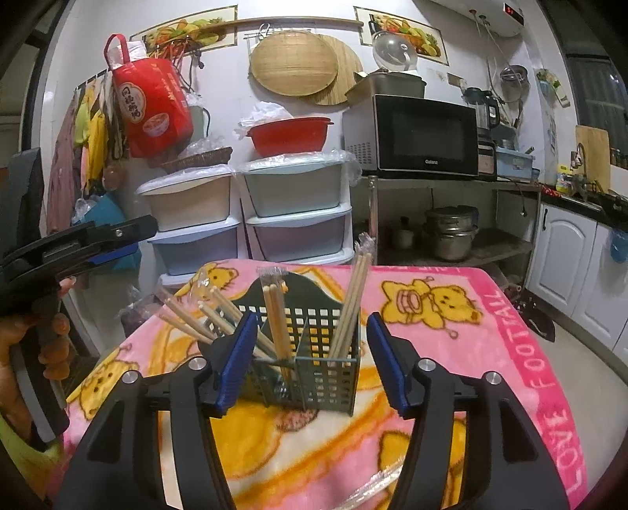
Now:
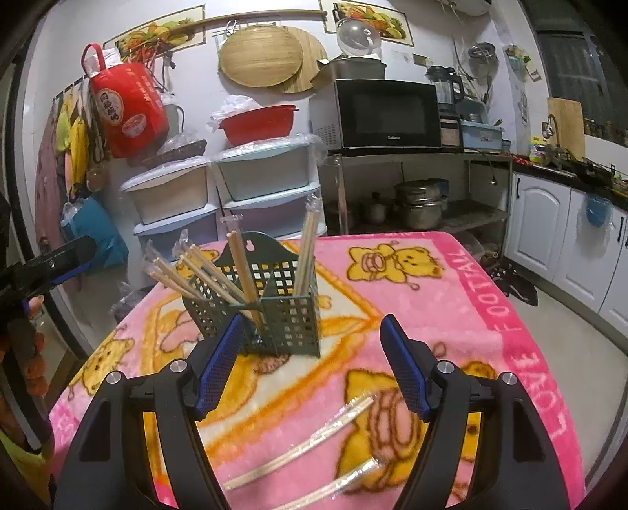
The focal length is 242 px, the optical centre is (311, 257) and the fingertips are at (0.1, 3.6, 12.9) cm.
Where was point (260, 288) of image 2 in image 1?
[291, 335]
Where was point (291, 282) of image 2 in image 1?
[328, 331]
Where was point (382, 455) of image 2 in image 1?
out of view
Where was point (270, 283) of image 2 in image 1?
[304, 334]
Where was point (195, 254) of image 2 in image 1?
[216, 299]
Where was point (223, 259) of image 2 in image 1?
[248, 298]
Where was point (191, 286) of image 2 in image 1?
[207, 329]
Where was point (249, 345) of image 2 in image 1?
[271, 394]
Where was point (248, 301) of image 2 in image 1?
[279, 356]
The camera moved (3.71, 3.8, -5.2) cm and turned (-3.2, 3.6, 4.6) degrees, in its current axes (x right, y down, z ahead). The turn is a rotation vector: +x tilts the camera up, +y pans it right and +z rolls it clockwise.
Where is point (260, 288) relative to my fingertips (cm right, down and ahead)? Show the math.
Same point in image 1: (291, 335)
Lens distortion: small
With the camera's turn undone = (291, 335) rotated by (3.2, -3.6, -4.6) degrees = (282, 323)
Disparity in y = 323 - 288 = 35 px
Pixels from centre = 323 - 257 = 66 px
Depth = (focal length * move down - pixels from centre * move ahead) / disparity = (242 * 3.8 - 66 * (-5.2)) / 35 = (919.6 - (-343.2)) / 35 = 1262.8 / 35 = 36.1 cm
Right of the camera: about -7.8 cm
Down from the camera: about 4.7 cm
From the fingertips = (right, down, depth) - fingertips = (-7.8, 4.7, 36.1) - (0.1, 3.6, 12.9) = (-7.9, 1.1, 23.2) cm
Between the fingers? no
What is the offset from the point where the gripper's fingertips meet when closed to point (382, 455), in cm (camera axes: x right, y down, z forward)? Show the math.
Same point in image 1: out of view, so can't triangulate
Estimated depth: about 17.1 cm
Right of the camera: about 7.1 cm
Down from the camera: about 19.7 cm
From the fingertips = (right, down, depth) - fingertips = (7.1, 19.7, 17.1) - (0.1, 3.6, 12.9) = (7.0, 16.1, 4.2) cm
Between the fingers? no
